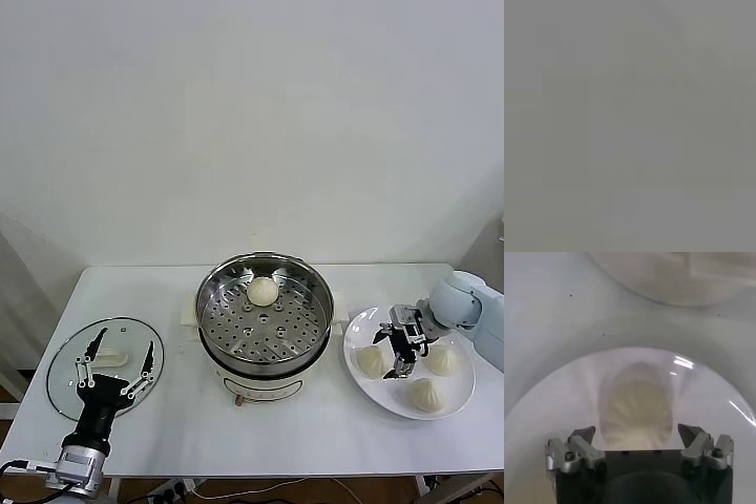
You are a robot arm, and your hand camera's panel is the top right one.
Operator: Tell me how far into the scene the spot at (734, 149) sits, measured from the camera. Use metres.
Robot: 0.620
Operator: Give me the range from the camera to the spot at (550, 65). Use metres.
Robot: 0.615
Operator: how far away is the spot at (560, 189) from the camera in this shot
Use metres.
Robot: 0.616
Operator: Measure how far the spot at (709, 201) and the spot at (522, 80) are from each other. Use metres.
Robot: 0.281
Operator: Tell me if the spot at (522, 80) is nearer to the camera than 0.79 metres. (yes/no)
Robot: Yes
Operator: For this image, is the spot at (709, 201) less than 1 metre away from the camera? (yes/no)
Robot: Yes
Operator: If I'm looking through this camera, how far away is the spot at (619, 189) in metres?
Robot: 0.616
